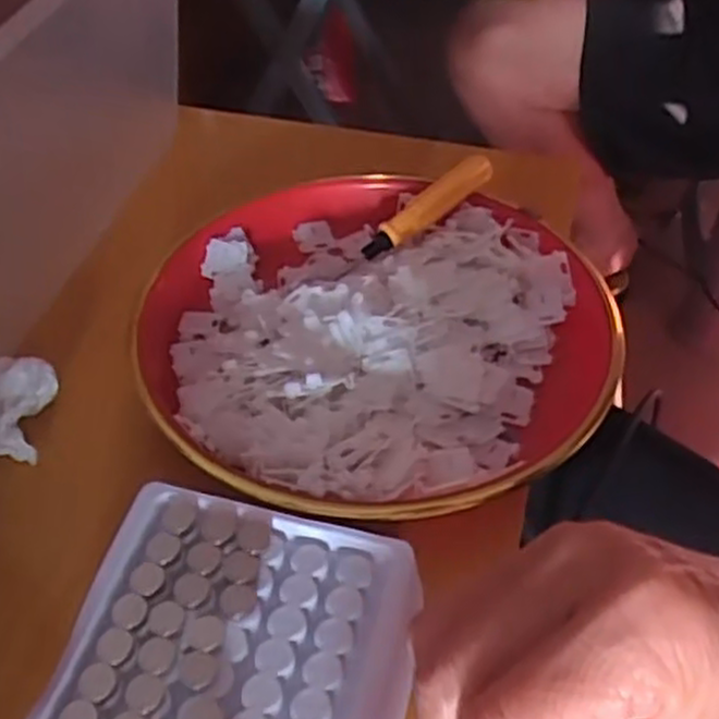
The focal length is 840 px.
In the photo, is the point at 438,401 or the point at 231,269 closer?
the point at 438,401

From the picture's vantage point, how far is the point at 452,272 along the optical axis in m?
0.411

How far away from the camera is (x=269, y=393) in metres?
0.345

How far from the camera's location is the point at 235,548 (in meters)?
0.275

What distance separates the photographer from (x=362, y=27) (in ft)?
3.786

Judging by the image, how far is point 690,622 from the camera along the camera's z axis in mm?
166

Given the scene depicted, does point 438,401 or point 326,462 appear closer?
point 326,462

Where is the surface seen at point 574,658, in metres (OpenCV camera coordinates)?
(0.043, 0.060, 0.167)

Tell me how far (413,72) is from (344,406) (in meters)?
1.024

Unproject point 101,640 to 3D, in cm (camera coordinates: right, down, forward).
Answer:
(-7.8, 8.5, 25.0)

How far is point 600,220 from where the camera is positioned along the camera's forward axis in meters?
1.034

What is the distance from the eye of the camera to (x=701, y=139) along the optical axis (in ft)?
2.674

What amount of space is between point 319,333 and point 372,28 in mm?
896

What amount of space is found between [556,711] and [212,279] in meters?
0.309

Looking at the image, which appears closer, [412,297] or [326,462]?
[326,462]

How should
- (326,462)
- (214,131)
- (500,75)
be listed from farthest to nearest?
(500,75), (214,131), (326,462)

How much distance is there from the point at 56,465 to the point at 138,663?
0.452 feet

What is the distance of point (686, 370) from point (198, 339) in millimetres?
852

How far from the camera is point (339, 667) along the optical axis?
25.2 cm

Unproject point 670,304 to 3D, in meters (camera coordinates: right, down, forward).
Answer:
(0.398, -0.070, 1.073)

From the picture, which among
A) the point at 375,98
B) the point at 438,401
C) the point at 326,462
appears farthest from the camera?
the point at 375,98

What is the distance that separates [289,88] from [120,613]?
33.78 inches

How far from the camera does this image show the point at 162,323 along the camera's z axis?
404mm
